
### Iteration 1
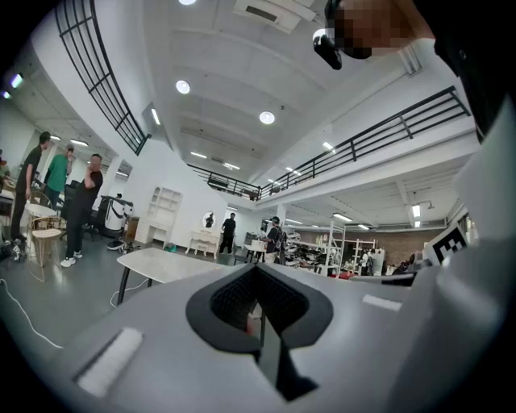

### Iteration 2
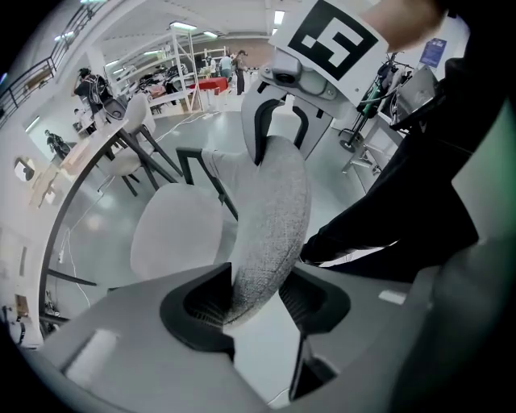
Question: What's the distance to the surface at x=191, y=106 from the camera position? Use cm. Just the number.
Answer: 190

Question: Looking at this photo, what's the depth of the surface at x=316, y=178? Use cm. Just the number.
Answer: 114

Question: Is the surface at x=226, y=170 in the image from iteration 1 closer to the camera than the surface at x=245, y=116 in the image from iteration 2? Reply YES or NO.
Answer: NO

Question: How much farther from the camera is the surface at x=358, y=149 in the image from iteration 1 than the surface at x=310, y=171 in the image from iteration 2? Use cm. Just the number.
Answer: 113

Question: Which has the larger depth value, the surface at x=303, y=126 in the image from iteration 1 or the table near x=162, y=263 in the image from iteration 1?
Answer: surface at x=303, y=126 in the image from iteration 1

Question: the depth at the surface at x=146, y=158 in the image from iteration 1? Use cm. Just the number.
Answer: 335

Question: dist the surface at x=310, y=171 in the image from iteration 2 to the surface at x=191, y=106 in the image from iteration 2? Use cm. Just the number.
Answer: 259

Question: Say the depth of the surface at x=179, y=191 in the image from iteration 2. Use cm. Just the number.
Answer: 52

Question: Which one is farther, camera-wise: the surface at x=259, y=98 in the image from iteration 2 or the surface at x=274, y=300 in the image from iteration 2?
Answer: surface at x=274, y=300 in the image from iteration 2

